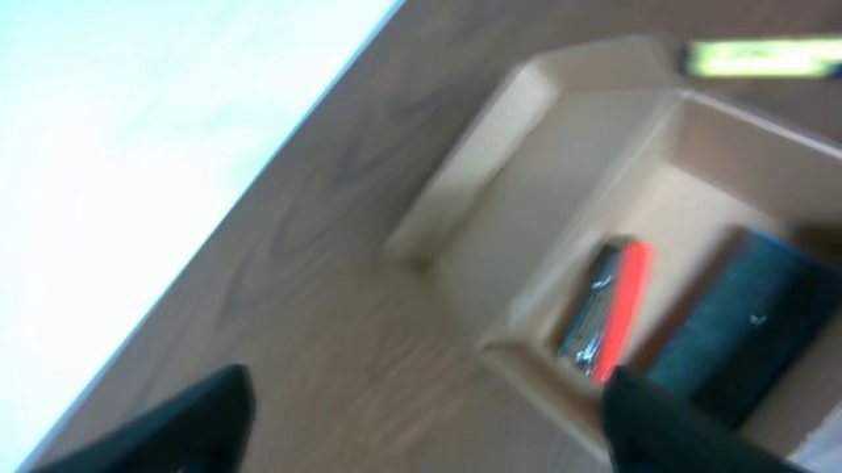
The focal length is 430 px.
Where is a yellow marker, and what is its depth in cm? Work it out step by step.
Location: (782, 58)
Opposite edges: (763, 40), (763, 76)
Apparent span = 76 - 40 = 36 px
Real span ≈ 2.7 cm
Distance from the camera = focal length * real span / apparent span = 430 * 2.7 / 36 = 32.2 cm
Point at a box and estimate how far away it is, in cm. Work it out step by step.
Location: (603, 151)
Opposite edges: (479, 348), (743, 106)
Apparent span = sqrt((743 - 479)^2 + (348 - 106)^2) = 358 px
Real span ≈ 19.6 cm
Distance from the camera = focal length * real span / apparent span = 430 * 19.6 / 358 = 23.5 cm
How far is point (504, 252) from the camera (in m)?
0.282
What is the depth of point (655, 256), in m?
0.311
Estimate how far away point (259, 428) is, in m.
0.420
